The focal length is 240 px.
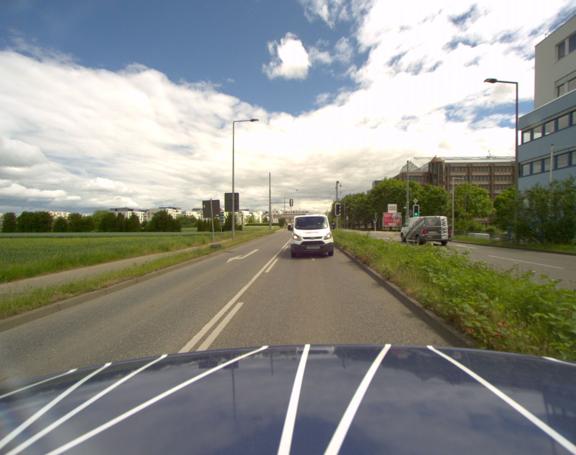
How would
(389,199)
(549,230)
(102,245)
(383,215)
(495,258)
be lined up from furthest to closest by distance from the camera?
1. (383,215)
2. (389,199)
3. (102,245)
4. (549,230)
5. (495,258)

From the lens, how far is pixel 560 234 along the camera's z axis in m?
11.4

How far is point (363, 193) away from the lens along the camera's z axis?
7016cm

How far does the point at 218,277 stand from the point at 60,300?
3564 millimetres

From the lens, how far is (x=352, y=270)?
823cm

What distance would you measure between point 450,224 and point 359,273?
924 centimetres

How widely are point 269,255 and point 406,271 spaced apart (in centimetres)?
843

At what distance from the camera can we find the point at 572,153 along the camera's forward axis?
19.5 m

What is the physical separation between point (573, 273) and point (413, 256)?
5.29m

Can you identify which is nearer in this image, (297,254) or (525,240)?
(297,254)

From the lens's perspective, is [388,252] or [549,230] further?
[549,230]

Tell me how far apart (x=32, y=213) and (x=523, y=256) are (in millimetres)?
89943

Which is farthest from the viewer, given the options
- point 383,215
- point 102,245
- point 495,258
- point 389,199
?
point 383,215

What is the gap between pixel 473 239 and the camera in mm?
16900

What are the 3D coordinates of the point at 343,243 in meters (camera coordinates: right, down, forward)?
(3.37, 0.94, 13.98)

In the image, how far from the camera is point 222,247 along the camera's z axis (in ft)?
47.3

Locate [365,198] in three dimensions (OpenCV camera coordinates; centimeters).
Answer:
(2293, -837, 6722)

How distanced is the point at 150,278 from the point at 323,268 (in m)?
5.59

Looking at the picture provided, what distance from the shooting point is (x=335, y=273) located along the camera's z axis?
7.91 meters

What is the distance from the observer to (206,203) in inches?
549

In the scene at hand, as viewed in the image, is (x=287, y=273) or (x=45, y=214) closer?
(x=287, y=273)

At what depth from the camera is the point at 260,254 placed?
44.1 ft

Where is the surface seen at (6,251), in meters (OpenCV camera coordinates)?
(-20.76, 1.79, 19.70)
